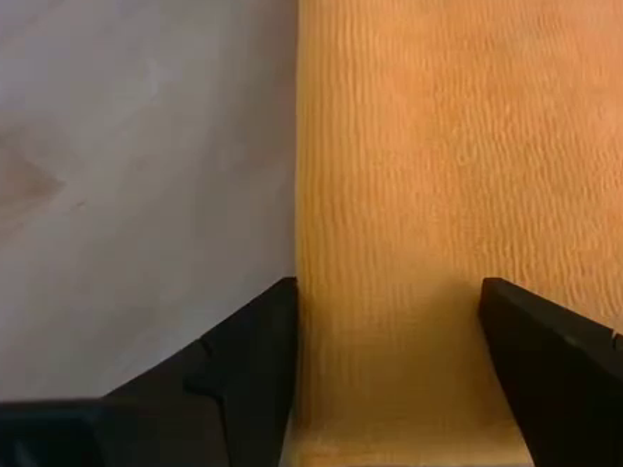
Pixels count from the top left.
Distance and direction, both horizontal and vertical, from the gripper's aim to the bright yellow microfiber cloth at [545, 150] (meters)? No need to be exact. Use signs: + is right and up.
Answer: [+0.04, +0.03]
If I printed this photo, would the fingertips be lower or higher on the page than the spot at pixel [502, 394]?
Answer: higher
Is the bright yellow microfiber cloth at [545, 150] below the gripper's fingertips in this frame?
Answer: no
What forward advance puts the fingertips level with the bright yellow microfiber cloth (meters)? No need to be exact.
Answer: 0.03
